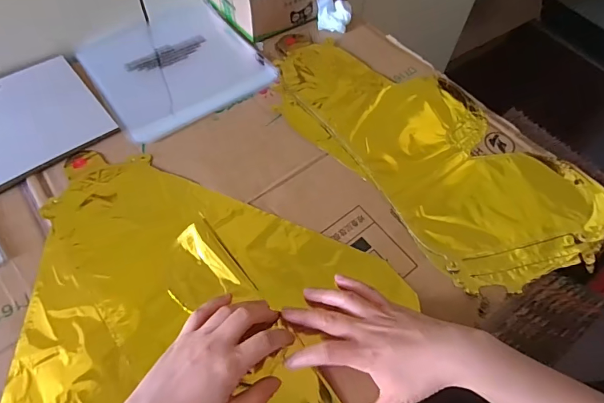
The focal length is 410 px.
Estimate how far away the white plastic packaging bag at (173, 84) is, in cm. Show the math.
Edge pixels: (111, 112), (253, 45)
Real size ≈ 21.8 cm
Size in pixels = √((253 - 111)² + (112 - 45)²) = 157 px
Distance = focal length · real size / size in pixels = 410 · 21.8 / 157 = 56.9 cm
